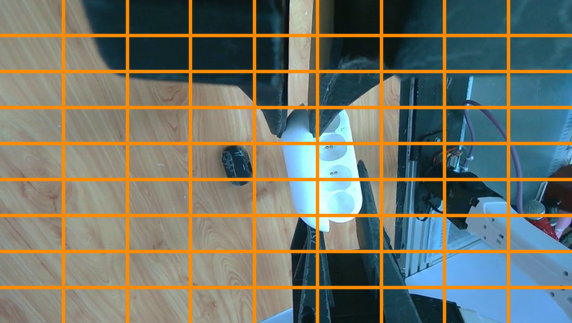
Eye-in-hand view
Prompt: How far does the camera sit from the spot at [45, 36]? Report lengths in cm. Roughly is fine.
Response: 31

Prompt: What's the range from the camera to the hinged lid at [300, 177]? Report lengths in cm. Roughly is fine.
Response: 14

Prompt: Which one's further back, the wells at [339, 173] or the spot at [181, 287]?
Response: spot at [181, 287]

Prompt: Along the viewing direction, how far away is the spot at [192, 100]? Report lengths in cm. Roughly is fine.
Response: 39

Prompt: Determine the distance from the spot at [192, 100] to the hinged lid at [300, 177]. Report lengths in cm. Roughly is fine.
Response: 30

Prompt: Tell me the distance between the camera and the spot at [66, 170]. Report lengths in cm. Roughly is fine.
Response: 37

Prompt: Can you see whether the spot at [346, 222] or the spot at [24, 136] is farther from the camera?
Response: spot at [346, 222]

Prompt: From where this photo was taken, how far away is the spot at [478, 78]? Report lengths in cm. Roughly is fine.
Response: 55

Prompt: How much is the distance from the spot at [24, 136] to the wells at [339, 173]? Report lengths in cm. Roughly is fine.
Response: 39

